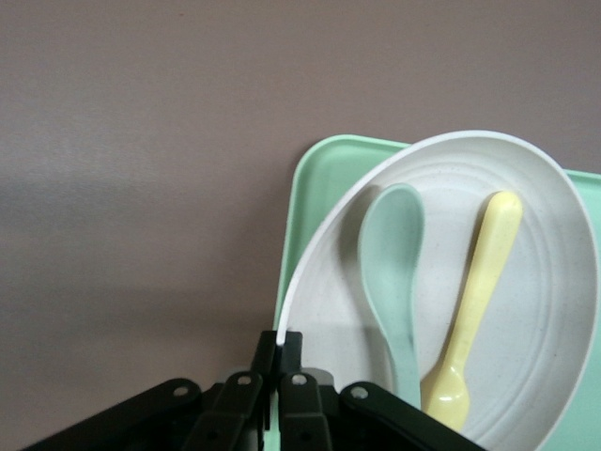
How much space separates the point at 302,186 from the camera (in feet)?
0.778

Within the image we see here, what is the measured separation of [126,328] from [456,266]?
21.1 cm

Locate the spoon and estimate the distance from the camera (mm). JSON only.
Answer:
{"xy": [394, 264], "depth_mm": 175}

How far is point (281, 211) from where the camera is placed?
0.242 metres

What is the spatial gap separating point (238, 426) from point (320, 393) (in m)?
0.034

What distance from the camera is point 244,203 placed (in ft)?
0.787

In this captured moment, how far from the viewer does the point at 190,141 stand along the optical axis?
234mm

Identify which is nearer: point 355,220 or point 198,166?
point 355,220

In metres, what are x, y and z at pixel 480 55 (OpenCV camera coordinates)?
(0.119, -0.117, 0.244)

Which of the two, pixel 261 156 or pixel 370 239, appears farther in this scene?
pixel 261 156

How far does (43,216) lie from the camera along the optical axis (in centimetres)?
23.1

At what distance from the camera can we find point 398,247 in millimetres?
174

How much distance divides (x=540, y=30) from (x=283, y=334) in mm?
264

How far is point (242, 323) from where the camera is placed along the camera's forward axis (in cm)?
24.6

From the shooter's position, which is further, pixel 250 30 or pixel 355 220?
pixel 250 30

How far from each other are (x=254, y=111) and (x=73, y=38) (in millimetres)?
119

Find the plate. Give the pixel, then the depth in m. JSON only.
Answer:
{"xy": [545, 310], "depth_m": 0.212}

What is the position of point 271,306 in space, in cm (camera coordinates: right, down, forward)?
(-2.1, 5.2, 24.6)

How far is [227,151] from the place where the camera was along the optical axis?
0.776ft

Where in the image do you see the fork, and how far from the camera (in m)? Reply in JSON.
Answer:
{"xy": [474, 292], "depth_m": 0.199}
